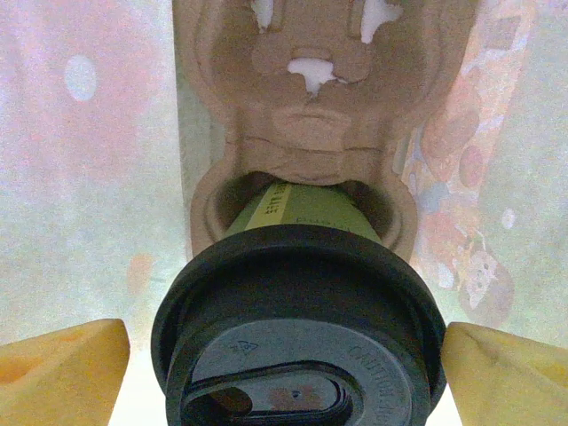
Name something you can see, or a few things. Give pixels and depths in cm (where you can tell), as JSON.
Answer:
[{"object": "pulp cup carrier", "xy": [311, 115]}, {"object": "takeout coffee", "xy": [297, 284], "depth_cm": 8.5}]

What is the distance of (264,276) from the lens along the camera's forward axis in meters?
0.088

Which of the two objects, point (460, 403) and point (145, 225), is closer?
point (460, 403)

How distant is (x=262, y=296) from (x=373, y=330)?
27 millimetres

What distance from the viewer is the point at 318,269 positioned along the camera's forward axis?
9.0 cm

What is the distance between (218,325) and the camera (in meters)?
0.081

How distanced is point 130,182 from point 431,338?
0.464 ft

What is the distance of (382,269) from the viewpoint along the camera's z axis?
0.299 feet

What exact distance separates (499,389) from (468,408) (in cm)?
1.6

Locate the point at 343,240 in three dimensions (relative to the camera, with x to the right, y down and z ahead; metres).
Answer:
(0.016, 0.007, 0.092)

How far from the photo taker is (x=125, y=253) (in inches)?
7.18

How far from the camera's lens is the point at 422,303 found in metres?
0.093

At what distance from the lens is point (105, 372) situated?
8.4 cm

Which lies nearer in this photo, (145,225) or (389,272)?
(389,272)

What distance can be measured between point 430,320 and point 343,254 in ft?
0.102

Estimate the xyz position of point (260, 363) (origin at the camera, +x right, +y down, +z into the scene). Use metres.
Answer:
(-0.005, 0.037, 0.086)

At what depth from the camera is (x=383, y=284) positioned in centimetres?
9.4

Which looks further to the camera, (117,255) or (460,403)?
(117,255)
